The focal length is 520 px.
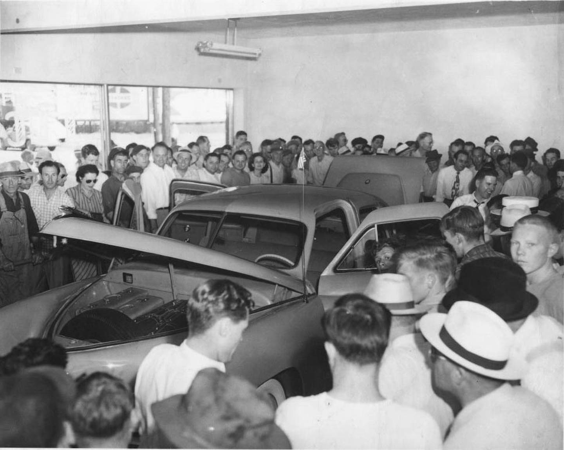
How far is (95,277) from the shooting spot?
4.38 meters

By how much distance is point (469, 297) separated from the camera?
2.37m

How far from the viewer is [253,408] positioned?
1.71 m

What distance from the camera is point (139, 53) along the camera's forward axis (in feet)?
33.0

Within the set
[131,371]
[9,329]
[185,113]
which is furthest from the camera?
[185,113]

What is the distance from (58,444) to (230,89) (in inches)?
476

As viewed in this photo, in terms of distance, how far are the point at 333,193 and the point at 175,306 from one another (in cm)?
183

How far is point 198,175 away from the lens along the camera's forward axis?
7.79 m

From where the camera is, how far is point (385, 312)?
197 cm

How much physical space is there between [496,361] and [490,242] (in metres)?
3.28

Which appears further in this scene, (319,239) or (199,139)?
(199,139)

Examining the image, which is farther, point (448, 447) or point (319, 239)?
point (319, 239)

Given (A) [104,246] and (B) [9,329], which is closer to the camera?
(B) [9,329]

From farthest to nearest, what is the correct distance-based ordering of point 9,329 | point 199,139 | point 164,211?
1. point 199,139
2. point 164,211
3. point 9,329

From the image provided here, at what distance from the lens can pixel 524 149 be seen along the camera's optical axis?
355 inches

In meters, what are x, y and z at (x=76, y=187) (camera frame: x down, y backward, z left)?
(-0.44, -6.03, 2.39)

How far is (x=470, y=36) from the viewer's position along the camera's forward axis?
36.7ft

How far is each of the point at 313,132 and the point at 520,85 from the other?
4835 mm

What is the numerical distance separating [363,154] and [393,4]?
6255 mm

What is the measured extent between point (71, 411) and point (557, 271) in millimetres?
2924

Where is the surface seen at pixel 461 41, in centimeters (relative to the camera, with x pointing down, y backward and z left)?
(-400, -1132, -390)

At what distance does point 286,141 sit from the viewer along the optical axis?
43.0 feet

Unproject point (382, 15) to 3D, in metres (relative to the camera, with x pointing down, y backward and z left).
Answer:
(-3.76, -9.32, -1.81)
